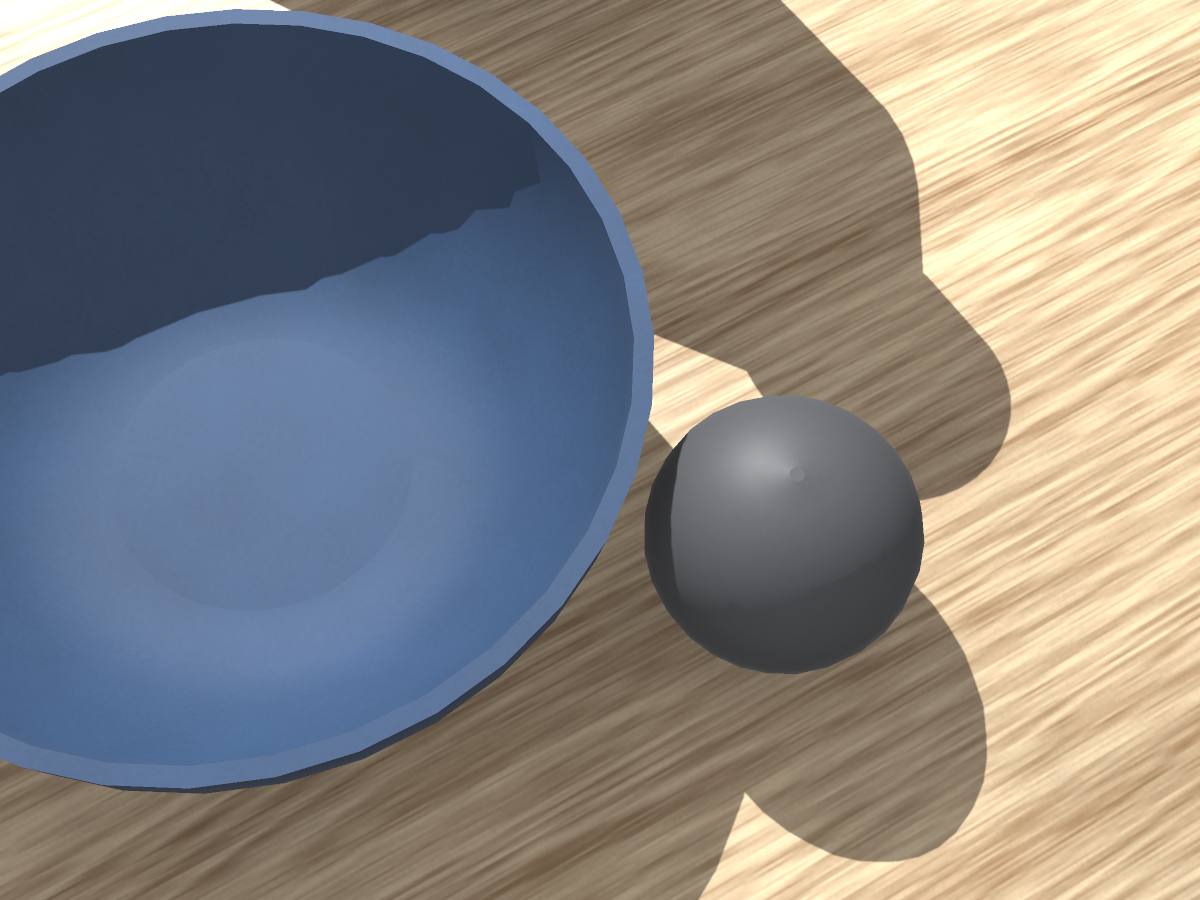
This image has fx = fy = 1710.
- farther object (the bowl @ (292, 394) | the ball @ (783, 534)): the bowl
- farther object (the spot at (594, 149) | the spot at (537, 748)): the spot at (594, 149)
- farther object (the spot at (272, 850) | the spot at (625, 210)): the spot at (625, 210)
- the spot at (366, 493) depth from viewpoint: 29 centimeters
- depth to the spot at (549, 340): 28 centimeters
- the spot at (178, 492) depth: 29 centimeters
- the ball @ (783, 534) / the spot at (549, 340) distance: 6 centimeters
